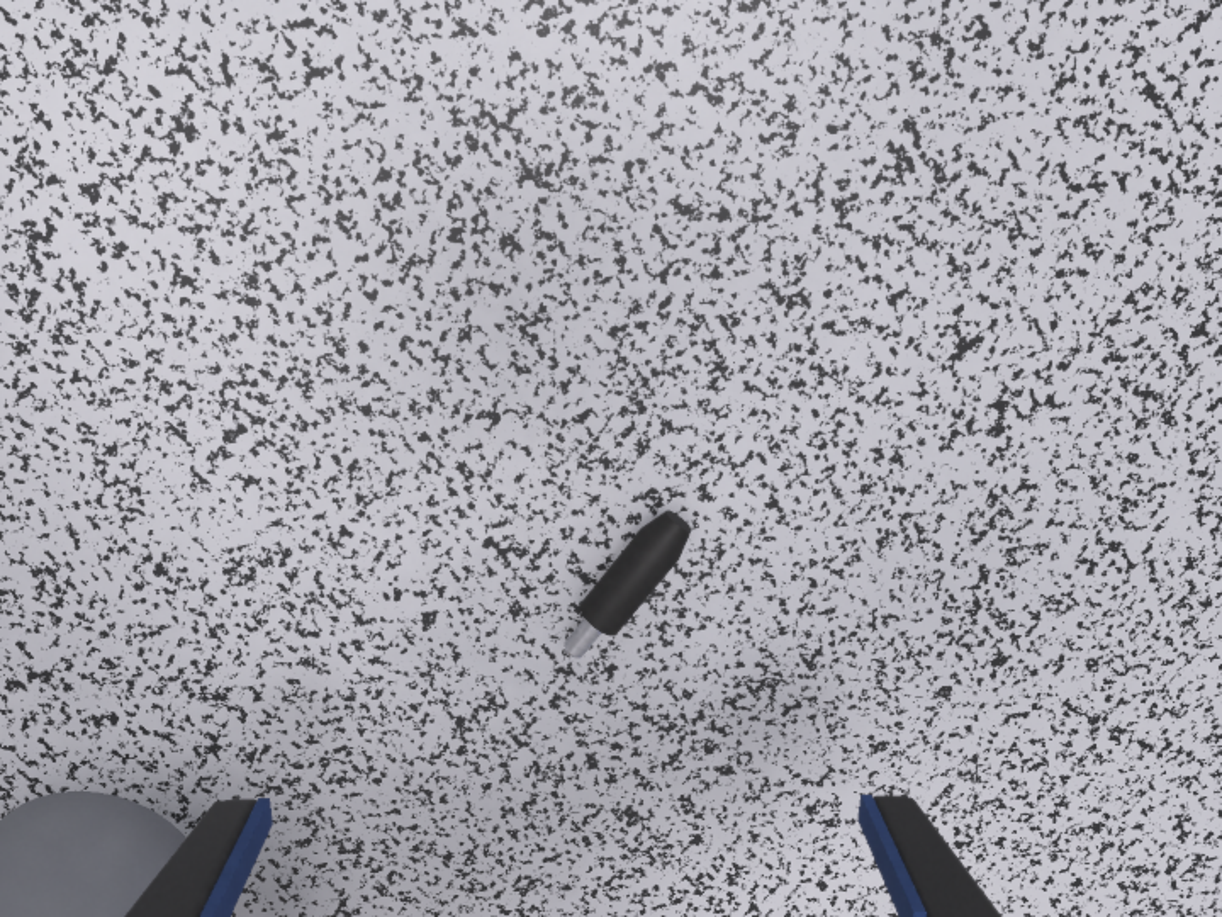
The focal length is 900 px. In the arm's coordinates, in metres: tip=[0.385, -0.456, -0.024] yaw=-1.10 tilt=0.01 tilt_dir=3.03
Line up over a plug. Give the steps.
Plug: pixel (630, 581)
Where the gripper would land: (573, 602)
Offset right in the picture ~ 0.013 m
Offset up in the picture ~ 0.011 m
Picture right, in the arm's axes = (cos(yaw), sin(yaw)) = (cos(-1.10), sin(-1.10)) = (0.454, -0.891)
Picture up, in the arm's axes = (-sin(yaw), cos(yaw)) = (0.891, 0.454)
Move = offset right * picture right + offset up * picture up = 0.013 * (0.454, -0.891) + 0.011 * (0.891, 0.454) = (0.016, -0.007) m
Goal = tip + move = (0.385, -0.456) + (0.016, -0.007) = (0.401, -0.463) m
Distance to move = sqrt(0.016**2 + (-0.007)**2) = 0.017 m
Lined up to begin with (within 0.02 m)? 0.017 < 0.02, so yes
